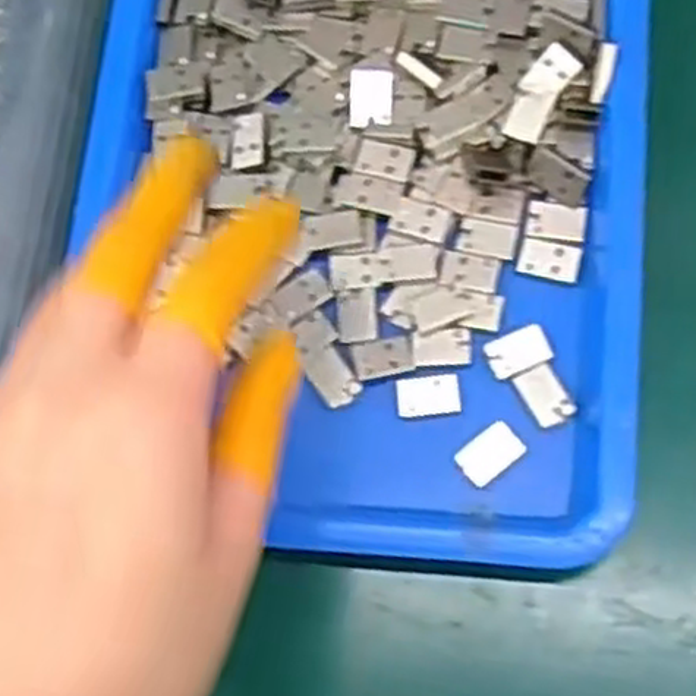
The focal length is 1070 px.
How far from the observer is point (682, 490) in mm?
311

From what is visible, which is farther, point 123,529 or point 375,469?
point 375,469

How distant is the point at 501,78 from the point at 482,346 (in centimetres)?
8.9

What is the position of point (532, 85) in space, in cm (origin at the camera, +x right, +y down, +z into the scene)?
(5.9, -8.3, 33.9)

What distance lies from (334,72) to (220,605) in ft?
0.626

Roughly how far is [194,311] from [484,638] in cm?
13.5

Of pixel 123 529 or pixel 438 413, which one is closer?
pixel 123 529

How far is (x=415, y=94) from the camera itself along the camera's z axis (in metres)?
0.347

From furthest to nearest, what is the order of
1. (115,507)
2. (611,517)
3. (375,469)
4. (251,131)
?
(251,131)
(375,469)
(611,517)
(115,507)

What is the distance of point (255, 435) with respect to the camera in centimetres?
26.2

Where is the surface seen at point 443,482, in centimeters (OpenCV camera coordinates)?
(2.8, 4.0, 31.5)

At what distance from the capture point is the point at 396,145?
34.5 centimetres

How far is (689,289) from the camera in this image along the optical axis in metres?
0.330

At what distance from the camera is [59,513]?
21.6 centimetres

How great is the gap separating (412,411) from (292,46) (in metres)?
0.133

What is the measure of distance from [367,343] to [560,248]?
0.067 m

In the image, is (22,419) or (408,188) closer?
(22,419)

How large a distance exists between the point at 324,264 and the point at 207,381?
111 mm

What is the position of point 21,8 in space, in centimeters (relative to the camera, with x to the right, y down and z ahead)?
(-10.3, -10.7, 34.8)

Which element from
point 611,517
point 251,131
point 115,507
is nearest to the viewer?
point 115,507

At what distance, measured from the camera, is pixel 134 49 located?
35.9 centimetres

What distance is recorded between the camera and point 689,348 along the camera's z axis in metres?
0.324

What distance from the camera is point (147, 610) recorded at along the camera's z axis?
0.221 m
